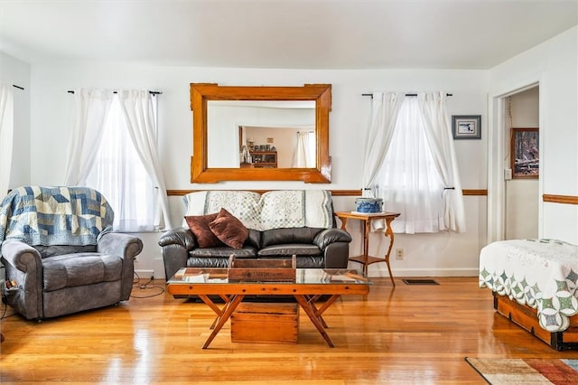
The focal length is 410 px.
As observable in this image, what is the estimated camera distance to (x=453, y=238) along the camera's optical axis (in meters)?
4.70

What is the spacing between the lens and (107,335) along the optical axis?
2830 mm

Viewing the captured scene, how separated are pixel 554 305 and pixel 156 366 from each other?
2.47 m

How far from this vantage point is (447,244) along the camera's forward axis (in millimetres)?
4699

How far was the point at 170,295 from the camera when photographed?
12.6 ft

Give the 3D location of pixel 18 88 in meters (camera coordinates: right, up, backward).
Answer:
(-2.79, 1.07, -4.18)

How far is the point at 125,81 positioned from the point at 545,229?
15.0 ft

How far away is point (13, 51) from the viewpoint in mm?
4016

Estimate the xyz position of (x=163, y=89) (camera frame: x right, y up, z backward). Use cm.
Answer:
(-142, 117, -458)

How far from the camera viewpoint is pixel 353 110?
4.65m

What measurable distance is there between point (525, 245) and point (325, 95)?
2.54m

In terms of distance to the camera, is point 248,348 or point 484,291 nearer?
point 248,348

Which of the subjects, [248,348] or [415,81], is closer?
[248,348]

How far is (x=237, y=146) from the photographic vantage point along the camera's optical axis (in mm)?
4602

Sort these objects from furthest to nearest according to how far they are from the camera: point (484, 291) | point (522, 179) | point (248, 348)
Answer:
point (522, 179), point (484, 291), point (248, 348)

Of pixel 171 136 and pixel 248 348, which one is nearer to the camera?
pixel 248 348

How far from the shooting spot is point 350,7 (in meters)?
2.96

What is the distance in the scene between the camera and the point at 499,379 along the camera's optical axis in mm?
2184

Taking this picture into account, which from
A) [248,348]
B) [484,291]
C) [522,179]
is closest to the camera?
[248,348]

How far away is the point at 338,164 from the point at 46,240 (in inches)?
118

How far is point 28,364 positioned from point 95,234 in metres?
1.60

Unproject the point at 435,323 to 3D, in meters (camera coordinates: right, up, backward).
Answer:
(1.12, -0.99, -3.09)

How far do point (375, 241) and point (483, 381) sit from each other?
8.34 ft
